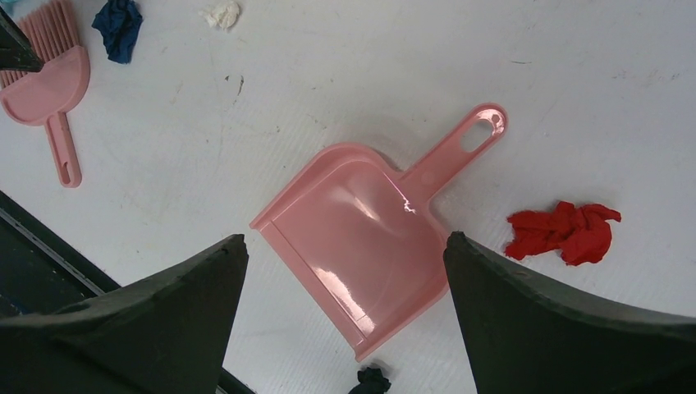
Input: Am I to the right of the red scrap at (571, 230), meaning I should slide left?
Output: nope
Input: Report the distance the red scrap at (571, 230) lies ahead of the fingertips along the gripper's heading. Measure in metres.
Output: approximately 0.049 m
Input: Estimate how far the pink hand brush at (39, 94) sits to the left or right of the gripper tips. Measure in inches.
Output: left: 12.8 in
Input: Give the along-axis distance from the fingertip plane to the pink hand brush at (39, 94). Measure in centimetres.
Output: approximately 24.1 cm
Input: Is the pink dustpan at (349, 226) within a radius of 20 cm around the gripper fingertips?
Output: yep
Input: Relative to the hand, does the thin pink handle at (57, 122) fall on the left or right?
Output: left
